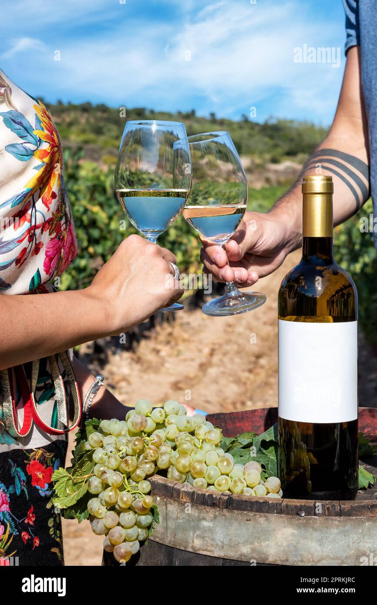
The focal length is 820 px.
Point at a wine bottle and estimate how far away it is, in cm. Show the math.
Pixel: (319, 362)
Edges: (316, 176), (319, 498)
Span in the image = √((319 - 316)² + (498 - 176)²) = 322 px
Real span ≈ 29.1 cm
Depth = focal length × real span / span in the image = 820 × 29.1 / 322 = 74.1 cm
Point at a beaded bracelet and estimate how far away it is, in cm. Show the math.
Pixel: (92, 395)
Edges: (83, 415), (101, 374)
Span in the image = √((101 - 83)² + (415 - 374)²) = 45 px
Real span ≈ 5.2 cm
Depth = focal length × real span / span in the image = 820 × 5.2 / 45 = 94.8 cm
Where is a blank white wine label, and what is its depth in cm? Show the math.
Pixel: (318, 371)
Edges: (316, 323), (319, 422)
Span in the image = √((319 - 316)² + (422 - 323)²) = 99 px
Real span ≈ 8.8 cm
Depth = focal length × real span / span in the image = 820 × 8.8 / 99 = 72.9 cm
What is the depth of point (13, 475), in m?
0.82
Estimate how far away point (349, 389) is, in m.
0.73
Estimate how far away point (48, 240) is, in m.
0.82
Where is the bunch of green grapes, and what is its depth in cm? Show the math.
Pixel: (154, 455)
Edges: (89, 492), (260, 465)
Span in the image = √((260 - 89)² + (492 - 465)²) = 173 px
Real span ≈ 16.2 cm
Depth = focal length × real span / span in the image = 820 × 16.2 / 173 = 76.8 cm
